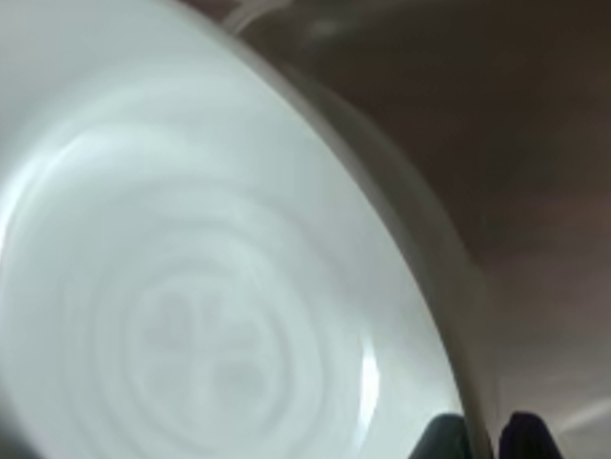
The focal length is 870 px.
Question: Measured from the camera, is point (92,430) farther than point (324,206)? Return JSON.
Answer: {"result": true}

Question: Give the depth of point (470,428) relative to the camera. Give it in millimetres. Return JSON.
Answer: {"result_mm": 90}

Question: Let me check the distance from point (470,428) to point (412,356). Give it in millimetres. Return JSON.
Answer: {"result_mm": 42}

Question: Estimate how far from the lens point (4,28) is. Give it in millimetres. Return JSON.
Answer: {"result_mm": 133}

Question: Is point (532,220) nearer than 280 mm to the camera or not? Return JSON.
Answer: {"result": true}

Question: How far off is point (412,356) from whoever took this picture, in millimetres? Return JSON.
Answer: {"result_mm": 132}

Question: If I'm looking through this camera, how far away is point (510,438), in millimetres? Return JSON.
Answer: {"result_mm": 87}

